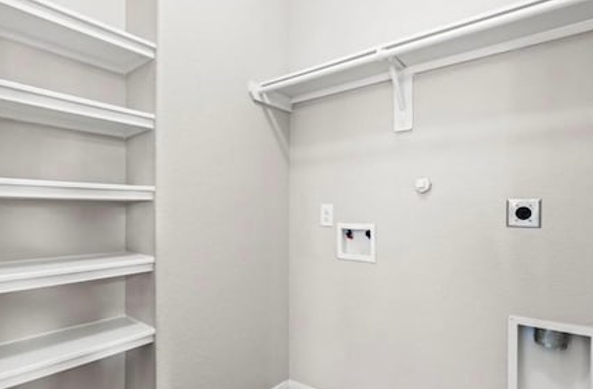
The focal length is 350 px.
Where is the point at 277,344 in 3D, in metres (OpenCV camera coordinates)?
(-0.12, 0.92, 2.12)

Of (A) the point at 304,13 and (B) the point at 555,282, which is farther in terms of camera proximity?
(A) the point at 304,13

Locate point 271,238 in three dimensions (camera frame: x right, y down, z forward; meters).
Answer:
(-0.16, 0.27, 2.11)

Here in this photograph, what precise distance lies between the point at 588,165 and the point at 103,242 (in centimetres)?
203

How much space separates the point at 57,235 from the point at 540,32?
6.98 ft

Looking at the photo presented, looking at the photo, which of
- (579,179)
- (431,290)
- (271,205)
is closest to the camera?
(579,179)

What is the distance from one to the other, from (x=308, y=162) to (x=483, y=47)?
40.4 inches

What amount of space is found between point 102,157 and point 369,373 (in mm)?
1735

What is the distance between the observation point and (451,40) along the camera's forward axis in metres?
1.50

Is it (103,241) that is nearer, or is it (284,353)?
(103,241)

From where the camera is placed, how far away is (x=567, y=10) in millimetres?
1325

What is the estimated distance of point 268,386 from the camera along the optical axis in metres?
2.04

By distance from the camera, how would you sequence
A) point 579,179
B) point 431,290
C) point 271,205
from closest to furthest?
1. point 579,179
2. point 431,290
3. point 271,205

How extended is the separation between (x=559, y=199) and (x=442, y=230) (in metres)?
0.45

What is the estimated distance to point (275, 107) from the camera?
214 cm

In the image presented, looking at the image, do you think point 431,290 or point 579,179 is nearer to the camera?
point 579,179

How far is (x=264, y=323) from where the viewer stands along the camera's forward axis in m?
2.04

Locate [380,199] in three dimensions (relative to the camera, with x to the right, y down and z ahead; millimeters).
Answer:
(430, 34, 1875)

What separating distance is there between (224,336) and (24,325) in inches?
34.4

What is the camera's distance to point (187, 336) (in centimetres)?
161

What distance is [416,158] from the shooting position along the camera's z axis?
177 centimetres

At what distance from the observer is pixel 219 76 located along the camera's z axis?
1.83m

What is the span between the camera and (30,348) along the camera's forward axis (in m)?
1.27
